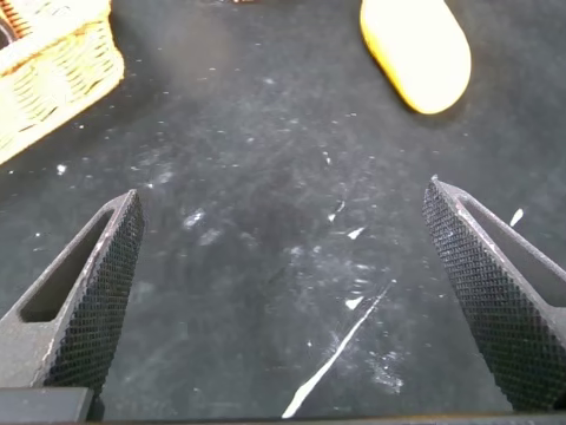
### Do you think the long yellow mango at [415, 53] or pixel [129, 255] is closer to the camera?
Pixel [129, 255].

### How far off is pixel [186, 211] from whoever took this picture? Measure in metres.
0.24 m.

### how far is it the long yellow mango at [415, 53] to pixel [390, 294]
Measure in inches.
7 in.

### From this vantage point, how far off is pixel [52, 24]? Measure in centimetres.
19 cm.

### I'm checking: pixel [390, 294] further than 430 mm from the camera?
No.

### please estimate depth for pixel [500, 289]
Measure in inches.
3 in.

